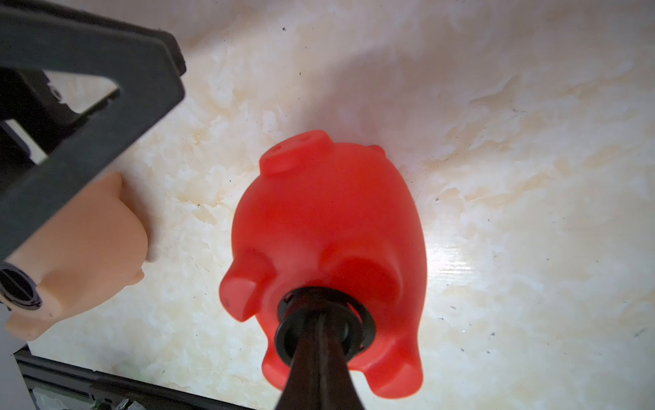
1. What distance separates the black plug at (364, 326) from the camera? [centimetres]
9.3 centimetres
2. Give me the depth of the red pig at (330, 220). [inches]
3.5 inches
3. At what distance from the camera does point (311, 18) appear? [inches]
6.5 inches
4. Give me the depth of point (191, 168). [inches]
8.7 inches
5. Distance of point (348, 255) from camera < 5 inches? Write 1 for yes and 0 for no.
1
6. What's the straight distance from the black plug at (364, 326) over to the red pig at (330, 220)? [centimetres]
4.3 centimetres
